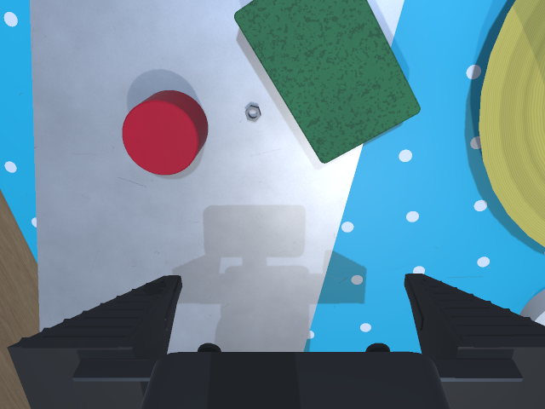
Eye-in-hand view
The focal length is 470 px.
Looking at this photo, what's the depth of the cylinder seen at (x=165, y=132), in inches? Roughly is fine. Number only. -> 12
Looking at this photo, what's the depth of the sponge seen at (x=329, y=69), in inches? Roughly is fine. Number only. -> 11
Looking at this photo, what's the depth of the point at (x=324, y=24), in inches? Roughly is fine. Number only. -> 10
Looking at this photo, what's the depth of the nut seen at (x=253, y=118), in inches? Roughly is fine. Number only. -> 13
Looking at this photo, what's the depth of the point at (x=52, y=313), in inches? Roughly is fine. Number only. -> 16
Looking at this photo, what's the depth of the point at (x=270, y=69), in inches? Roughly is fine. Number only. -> 11
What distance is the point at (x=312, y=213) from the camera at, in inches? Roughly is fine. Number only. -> 14
